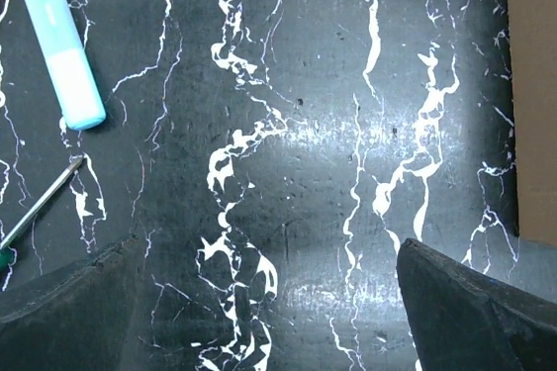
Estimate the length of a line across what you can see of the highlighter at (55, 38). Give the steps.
Real size ≈ 2.3 cm
Endpoints: (39, 44), (77, 31)
Apparent size = √((77 − 39)² + (44 − 31)²) = 40 px
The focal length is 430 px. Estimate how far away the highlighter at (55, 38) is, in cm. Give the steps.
Depth = focal length × real size / apparent size = 430 × 2.3 / 40 = 24.7 cm
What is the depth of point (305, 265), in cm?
27.7
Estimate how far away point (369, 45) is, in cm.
27.6
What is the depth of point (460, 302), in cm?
10.0
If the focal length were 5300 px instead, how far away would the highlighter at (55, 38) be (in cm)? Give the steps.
Depth = focal length × real size / apparent size = 5300 × 2.3 / 40 = 304.7 cm
